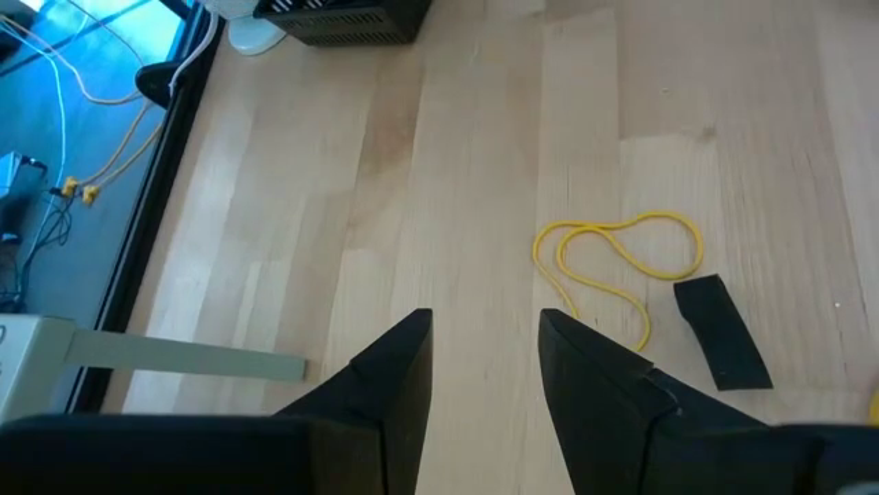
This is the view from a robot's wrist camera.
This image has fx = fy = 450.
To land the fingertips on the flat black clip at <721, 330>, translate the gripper 0.11 metres right, 0.04 metres down and 0.07 metres forward.
